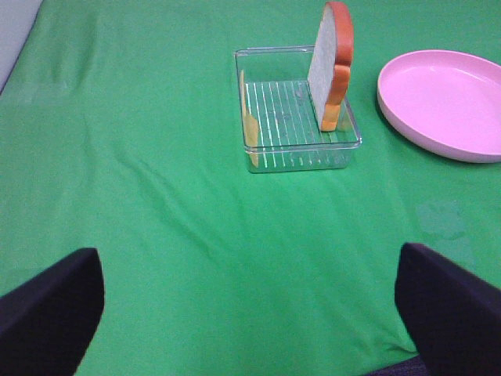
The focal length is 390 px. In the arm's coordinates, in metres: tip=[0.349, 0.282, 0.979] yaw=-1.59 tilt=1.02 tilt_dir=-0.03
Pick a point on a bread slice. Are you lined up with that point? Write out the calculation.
Bread slice: at (333, 52)
Spot straight below the gripper: below the picture
Offset right in the picture ≈ 0.099 m
Offset up in the picture ≈ 0.320 m
Picture right, in the arm's axes = (cos(yaw), sin(yaw)) = (cos(-1.59), sin(-1.59)) = (-0.019, -1.000)
Picture up, in the arm's axes = (-sin(yaw), cos(yaw)) = (1.000, -0.019)
Move = offset right × picture right + offset up × picture up = 0.099 × (-0.019, -1.000) + 0.320 × (1.000, -0.019) = (0.318, -0.105) m
Goal = tip + move = (0.349, 0.282) + (0.318, -0.105) = (0.667, 0.177) m
Length of the move = √(0.318² + (-0.105)²) = 0.335 m
Lined up (within 0.02 m)? 0.335 ≥ 0.02, so no
